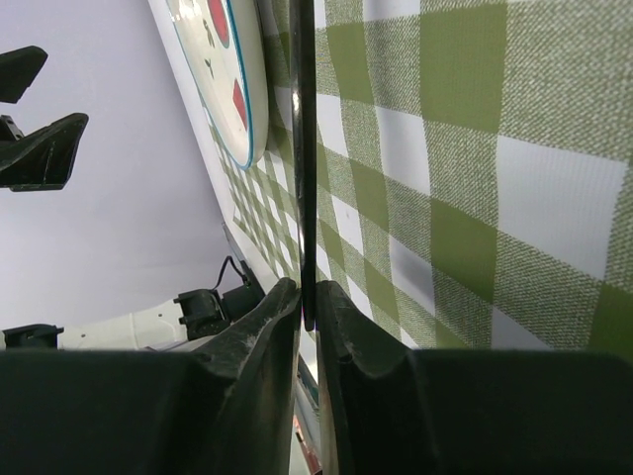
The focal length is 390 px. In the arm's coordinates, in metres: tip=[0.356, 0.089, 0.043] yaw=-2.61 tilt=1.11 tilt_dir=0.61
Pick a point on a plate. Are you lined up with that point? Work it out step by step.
Plate: pixel (219, 32)
Spot straight below the gripper: (379, 251)
Error right in the image: about -0.185 m
Error up in the image: about 0.009 m
Image right, in the arm's axes = (cos(yaw), sin(yaw)) = (cos(-2.61), sin(-2.61)) = (-0.862, -0.507)
Image up, in the arm's axes = (-sin(yaw), cos(yaw)) = (0.507, -0.862)
Move = error right * image right + error up * image up = -0.185 * (-0.862, -0.507) + 0.009 * (0.507, -0.862) = (0.164, 0.086) m
New position = tip + move = (0.356, 0.089) + (0.164, 0.086) = (0.520, 0.175) m
Length of the move = sqrt(0.164^2 + 0.086^2) = 0.185 m
Lined up (within 0.02 m)? 0.185 >= 0.02, so no
